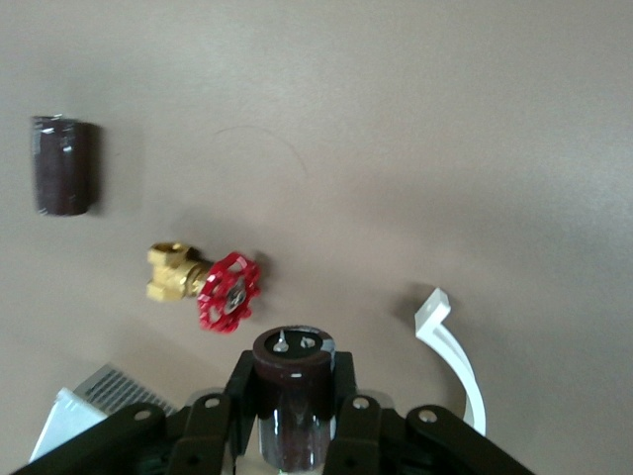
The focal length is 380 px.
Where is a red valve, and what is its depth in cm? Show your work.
Position in the image: (227, 292)
Edges: (212, 330), (246, 257)
Size in pixels = sqrt((246 - 212)^2 + (330 - 257)^2) = 81 px
Physical size: about 4.8 cm
Depth = focal length * physical size / size in pixels = 380 * 4.8 / 81 = 22.5 cm
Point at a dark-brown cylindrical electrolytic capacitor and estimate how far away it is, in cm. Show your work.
Position in the image: (60, 139)
Edges: (61, 117), (61, 215)
Size in pixels = 215 - 117 = 98 px
Physical size: about 6.2 cm
Depth = focal length * physical size / size in pixels = 380 * 6.2 / 98 = 24.0 cm
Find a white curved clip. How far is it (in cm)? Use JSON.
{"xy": [431, 314], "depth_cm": 22.2}
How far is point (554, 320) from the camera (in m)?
0.24
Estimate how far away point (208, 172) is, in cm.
25.1
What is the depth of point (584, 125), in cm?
20.8
